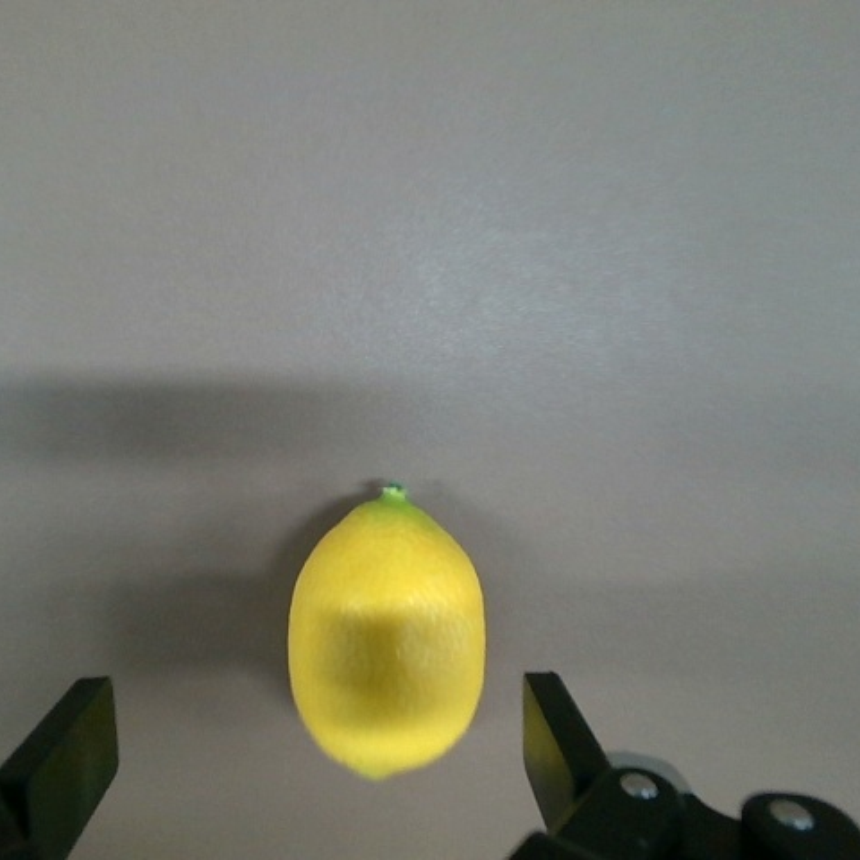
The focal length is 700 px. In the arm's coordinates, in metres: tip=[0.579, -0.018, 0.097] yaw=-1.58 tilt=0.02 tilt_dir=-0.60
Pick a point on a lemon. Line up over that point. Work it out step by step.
Lemon: at (386, 636)
Spot straight below the gripper: (326, 623)
Offset right in the picture ~ 0.017 m
Offset up in the picture ~ -0.002 m
Picture right, in the arm's axes = (cos(yaw), sin(yaw)) = (cos(-1.58), sin(-1.58)) = (-0.009, -1.000)
Picture up, in the arm's axes = (-sin(yaw), cos(yaw)) = (1.000, -0.009)
Move = offset right * picture right + offset up * picture up = 0.017 * (-0.009, -1.000) + (-0.002) * (1.000, -0.009) = (-0.002, -0.017) m
Target = tip + move = (0.579, -0.018) + (-0.002, -0.017) = (0.577, -0.035) m
Length of the move = sqrt((-0.002)**2 + (-0.017)**2) = 0.017 m
Lined up before moving (within 0.02 m)? 0.017 < 0.02, so yes
